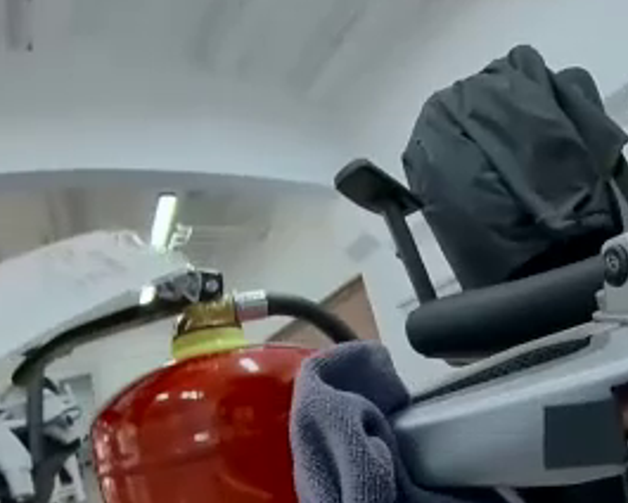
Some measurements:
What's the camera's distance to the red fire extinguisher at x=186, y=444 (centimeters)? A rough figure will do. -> 10 centimeters
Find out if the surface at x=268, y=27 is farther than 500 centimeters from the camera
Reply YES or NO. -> NO
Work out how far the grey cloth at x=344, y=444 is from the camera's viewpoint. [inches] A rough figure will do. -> 3 inches
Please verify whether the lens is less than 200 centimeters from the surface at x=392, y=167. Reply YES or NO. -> NO
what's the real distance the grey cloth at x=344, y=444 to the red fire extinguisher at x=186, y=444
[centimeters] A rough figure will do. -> 6 centimeters
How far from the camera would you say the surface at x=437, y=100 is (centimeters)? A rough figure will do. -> 100 centimeters
